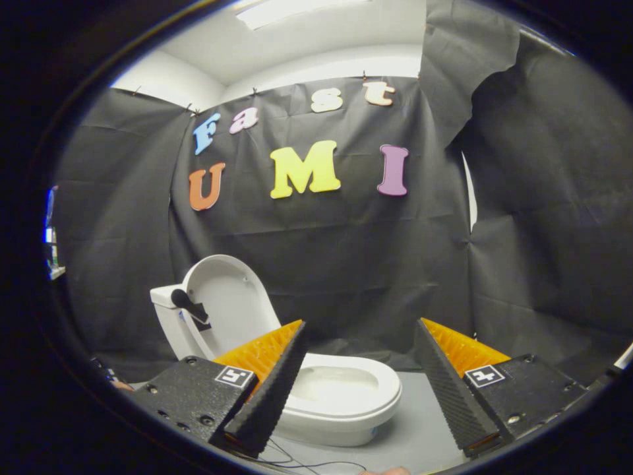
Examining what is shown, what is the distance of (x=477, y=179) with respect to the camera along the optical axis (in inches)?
26.69

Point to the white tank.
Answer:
[168, 323]

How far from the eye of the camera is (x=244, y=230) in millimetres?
1191

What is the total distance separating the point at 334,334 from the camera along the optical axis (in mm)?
1156

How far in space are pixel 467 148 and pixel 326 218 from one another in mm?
802

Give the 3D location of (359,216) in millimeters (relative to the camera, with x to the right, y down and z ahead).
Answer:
(214, -122, 1062)

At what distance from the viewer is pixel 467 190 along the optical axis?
30.31 inches

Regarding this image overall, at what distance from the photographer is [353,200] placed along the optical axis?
1.047 m

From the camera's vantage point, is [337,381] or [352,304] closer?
[337,381]

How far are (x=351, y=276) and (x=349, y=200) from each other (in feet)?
1.511

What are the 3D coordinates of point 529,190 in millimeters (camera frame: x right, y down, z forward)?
(610, -171, 366)

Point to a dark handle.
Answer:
(186, 305)

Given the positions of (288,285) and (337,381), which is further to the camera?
(288,285)

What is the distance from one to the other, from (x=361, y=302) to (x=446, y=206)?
0.739m

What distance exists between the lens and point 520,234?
452 millimetres

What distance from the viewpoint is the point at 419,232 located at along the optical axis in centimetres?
97.5

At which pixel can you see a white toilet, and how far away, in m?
(338, 396), 0.463 m

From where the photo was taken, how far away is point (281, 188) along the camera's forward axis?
3.664ft

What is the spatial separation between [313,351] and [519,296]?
3.941ft
